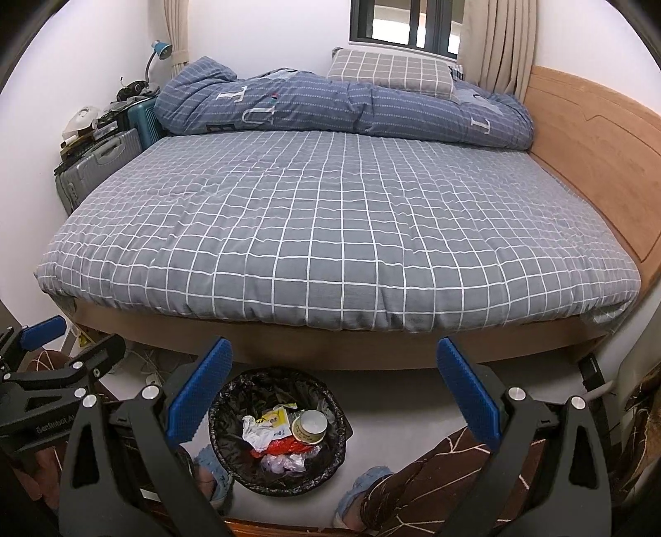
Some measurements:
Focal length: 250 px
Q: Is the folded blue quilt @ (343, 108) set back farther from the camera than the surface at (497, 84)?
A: No.
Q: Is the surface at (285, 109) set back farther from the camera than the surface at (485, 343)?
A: Yes.
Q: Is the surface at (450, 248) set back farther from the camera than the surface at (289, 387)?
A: No.
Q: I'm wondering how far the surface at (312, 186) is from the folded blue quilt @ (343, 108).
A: Approx. 55.0 cm.
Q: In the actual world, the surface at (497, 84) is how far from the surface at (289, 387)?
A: Approx. 180.1 cm.
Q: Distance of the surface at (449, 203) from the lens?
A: Approx. 53.5 cm.
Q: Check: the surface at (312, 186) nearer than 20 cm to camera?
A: No.
